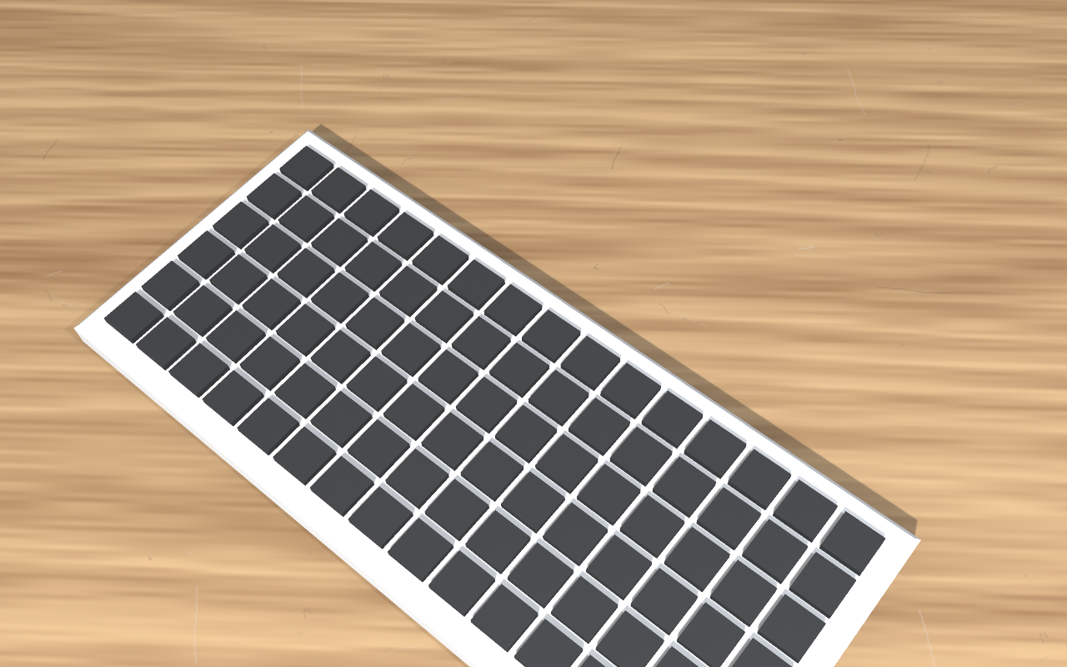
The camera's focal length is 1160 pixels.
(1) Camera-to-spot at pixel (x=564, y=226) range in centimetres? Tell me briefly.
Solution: Maybe 48.9 centimetres.
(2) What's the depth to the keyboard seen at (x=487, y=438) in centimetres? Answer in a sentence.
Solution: It's about 42.3 centimetres away.
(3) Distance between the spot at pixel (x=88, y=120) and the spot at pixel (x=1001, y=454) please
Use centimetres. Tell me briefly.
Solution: Looks like 41.4 centimetres.
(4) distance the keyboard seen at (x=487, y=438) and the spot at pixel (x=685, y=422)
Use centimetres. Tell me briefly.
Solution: 7.3 centimetres
